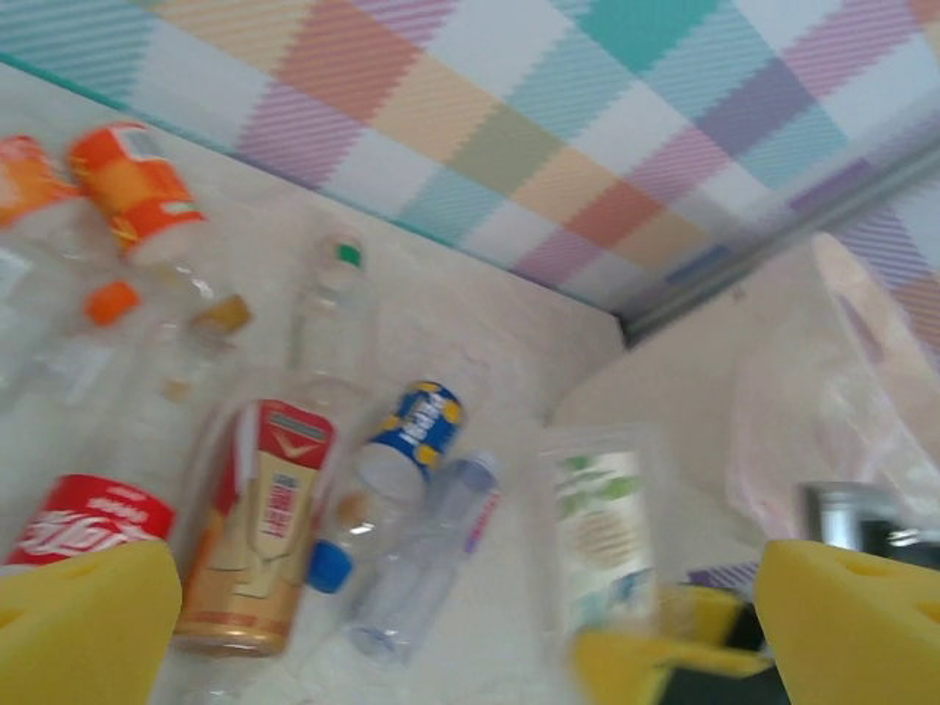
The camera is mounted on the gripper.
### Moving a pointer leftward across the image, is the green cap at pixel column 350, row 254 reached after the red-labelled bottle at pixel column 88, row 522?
No

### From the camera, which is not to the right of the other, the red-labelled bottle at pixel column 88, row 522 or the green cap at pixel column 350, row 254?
The red-labelled bottle

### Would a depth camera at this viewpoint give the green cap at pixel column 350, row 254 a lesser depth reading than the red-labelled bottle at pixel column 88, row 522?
No

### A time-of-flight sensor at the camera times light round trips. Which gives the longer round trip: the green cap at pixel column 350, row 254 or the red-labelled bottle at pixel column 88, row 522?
The green cap

